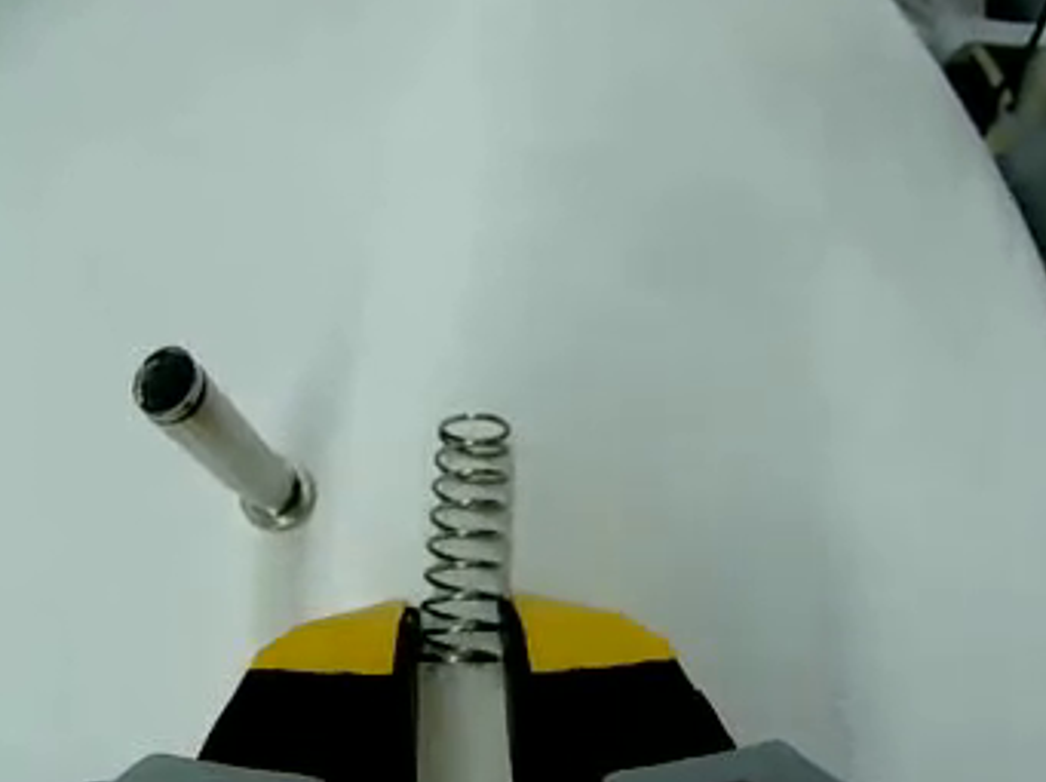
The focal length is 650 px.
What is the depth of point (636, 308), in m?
0.162
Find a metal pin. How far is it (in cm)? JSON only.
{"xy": [173, 394], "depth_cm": 9.1}
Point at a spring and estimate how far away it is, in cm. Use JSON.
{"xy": [473, 440], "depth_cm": 14.5}
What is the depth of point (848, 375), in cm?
14.7
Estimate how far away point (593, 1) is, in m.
0.243
